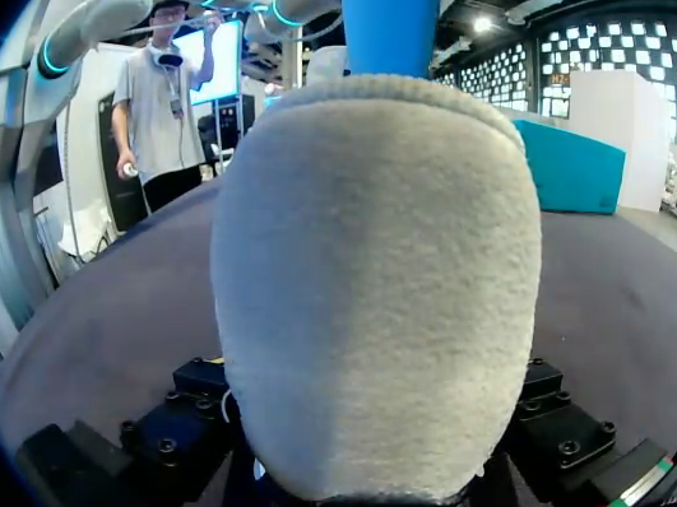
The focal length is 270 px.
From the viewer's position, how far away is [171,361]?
13.6cm

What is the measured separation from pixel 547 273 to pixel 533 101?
23.127 feet

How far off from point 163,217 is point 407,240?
500 millimetres

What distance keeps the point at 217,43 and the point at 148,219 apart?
1.887 metres

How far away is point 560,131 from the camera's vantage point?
0.268m

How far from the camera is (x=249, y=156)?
0.163 feet

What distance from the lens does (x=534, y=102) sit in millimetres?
4327

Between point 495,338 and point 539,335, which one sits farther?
point 539,335

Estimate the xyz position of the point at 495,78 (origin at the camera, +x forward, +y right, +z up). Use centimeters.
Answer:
(493.9, 388.8, 456.3)

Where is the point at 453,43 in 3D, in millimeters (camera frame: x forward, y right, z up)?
(4993, 2832, 5577)

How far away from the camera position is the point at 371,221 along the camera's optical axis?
0.043 m

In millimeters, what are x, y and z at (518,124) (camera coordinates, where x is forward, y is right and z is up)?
(285, 249, 186)

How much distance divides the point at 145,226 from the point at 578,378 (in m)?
0.562

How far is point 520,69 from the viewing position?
420.3 cm

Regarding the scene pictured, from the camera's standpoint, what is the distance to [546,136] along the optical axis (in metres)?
0.276

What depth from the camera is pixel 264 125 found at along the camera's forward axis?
0.049 meters

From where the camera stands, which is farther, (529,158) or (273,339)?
(529,158)

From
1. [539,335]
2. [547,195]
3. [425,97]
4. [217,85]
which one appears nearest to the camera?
[425,97]

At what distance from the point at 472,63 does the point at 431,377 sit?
26.516 feet

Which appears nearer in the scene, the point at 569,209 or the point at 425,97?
the point at 425,97

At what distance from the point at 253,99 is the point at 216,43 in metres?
2.994

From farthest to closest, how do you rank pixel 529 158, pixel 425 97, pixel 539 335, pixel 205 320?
pixel 529 158, pixel 205 320, pixel 539 335, pixel 425 97

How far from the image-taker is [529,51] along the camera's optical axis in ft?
12.148
